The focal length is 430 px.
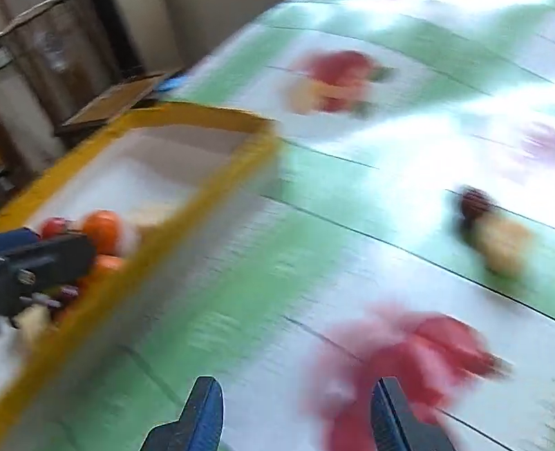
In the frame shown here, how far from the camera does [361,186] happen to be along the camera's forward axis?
0.899 feet

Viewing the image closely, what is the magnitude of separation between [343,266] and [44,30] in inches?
69.97

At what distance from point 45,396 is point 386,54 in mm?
370

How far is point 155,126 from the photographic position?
37.4 centimetres

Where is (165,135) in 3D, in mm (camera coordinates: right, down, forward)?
(-101, -83, 372)

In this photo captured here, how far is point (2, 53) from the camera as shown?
155.2 cm

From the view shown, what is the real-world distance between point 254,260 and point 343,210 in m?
0.06

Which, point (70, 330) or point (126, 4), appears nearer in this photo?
point (70, 330)

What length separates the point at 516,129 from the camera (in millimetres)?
279

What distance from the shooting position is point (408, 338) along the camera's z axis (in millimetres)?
182

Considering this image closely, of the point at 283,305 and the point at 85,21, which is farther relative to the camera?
the point at 85,21

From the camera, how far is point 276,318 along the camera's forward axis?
0.695 feet

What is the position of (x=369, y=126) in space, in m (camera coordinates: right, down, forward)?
(0.071, -0.079, 0.323)

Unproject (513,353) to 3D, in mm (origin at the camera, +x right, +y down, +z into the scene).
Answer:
(103, 54, 160)

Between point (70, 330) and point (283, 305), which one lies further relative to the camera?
point (283, 305)

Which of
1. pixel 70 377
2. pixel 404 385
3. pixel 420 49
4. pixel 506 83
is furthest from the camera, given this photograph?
pixel 420 49

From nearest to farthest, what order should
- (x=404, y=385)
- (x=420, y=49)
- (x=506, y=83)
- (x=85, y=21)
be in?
(x=404, y=385) → (x=506, y=83) → (x=420, y=49) → (x=85, y=21)

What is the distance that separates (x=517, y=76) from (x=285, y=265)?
0.28 meters

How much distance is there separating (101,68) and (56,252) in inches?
72.54

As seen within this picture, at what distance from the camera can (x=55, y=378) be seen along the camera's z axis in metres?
0.18

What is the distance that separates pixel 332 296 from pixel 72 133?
160.3cm

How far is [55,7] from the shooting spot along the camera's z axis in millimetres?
1444

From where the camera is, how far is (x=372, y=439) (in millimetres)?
151
